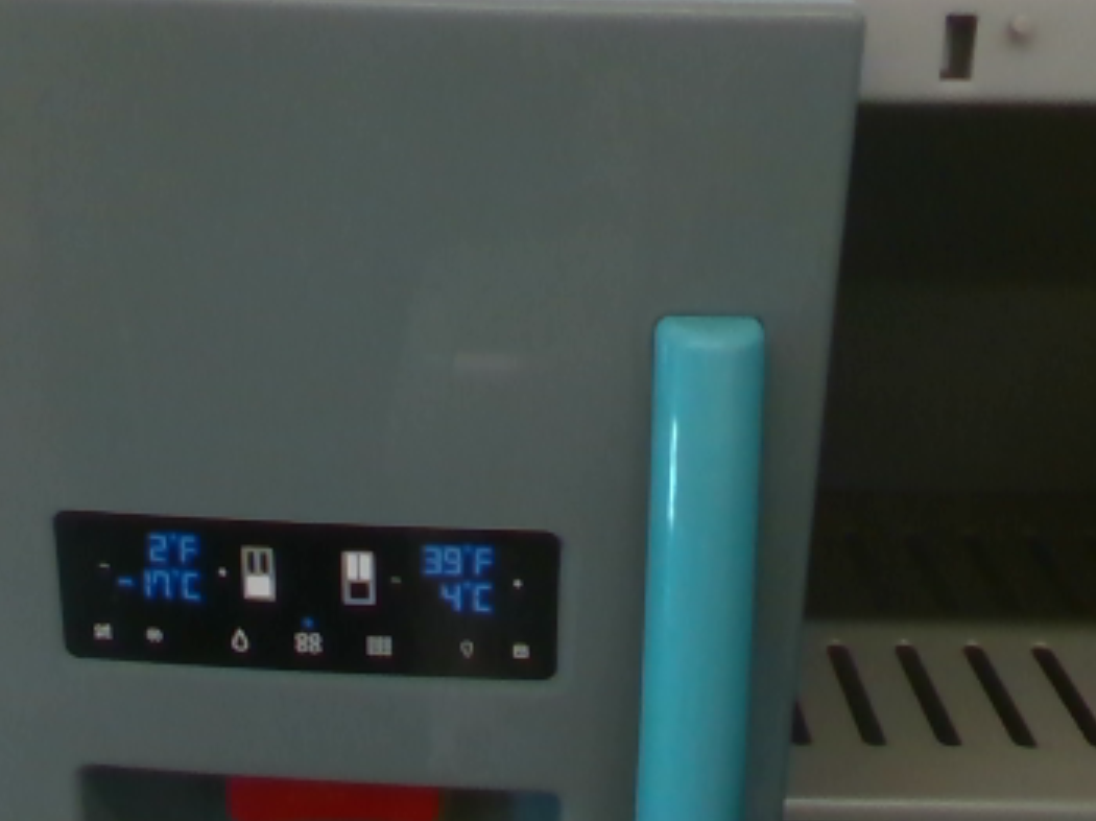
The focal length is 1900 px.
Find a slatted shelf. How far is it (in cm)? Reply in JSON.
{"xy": [1063, 716], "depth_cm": 45.0}
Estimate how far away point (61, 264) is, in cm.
31.3
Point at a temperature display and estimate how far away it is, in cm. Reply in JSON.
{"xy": [305, 593], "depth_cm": 33.3}
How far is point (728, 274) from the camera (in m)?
0.307
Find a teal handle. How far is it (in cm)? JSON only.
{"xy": [703, 763], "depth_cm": 32.3}
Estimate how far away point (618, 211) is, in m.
0.304
